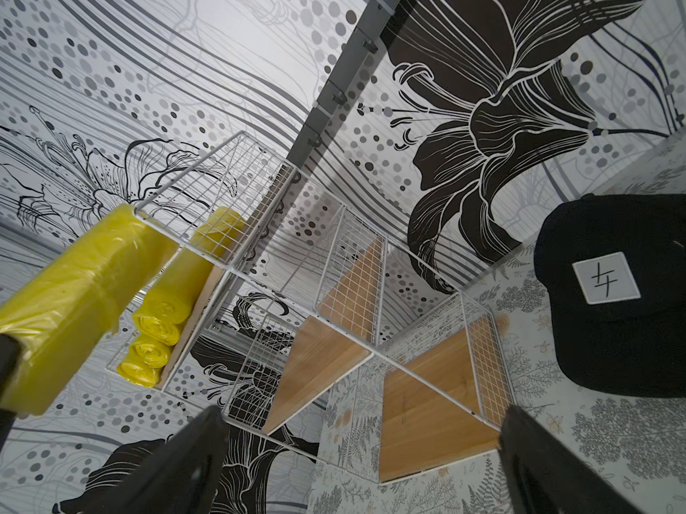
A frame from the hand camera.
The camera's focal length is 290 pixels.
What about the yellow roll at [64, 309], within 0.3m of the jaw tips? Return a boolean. True
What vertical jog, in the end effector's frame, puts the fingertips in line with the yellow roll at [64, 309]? Down: 0.029m
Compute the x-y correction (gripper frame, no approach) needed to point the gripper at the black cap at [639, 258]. Right: 0.282m and down: 0.045m
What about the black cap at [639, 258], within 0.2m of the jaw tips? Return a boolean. False
